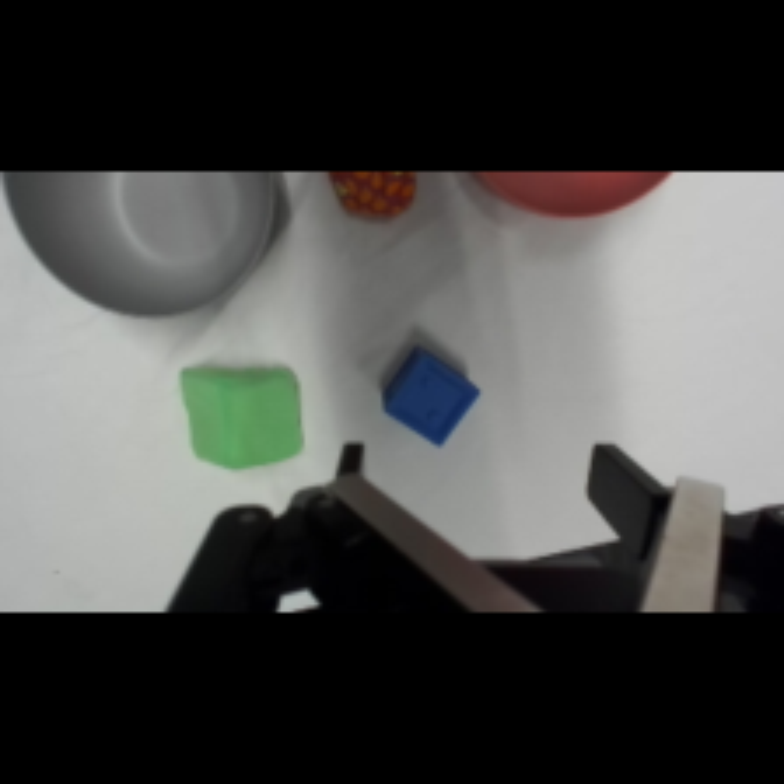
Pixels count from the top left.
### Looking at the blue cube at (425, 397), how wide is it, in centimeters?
About 6.1 centimeters.

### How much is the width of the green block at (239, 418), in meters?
Just about 0.090 meters.

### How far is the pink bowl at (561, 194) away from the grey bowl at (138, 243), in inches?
Approximately 13.2 inches.

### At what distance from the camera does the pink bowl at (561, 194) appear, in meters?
Roughly 0.326 meters from the viewpoint.

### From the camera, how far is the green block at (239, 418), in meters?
Depth: 0.334 meters.

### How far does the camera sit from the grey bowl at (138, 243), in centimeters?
That's 33.9 centimeters.

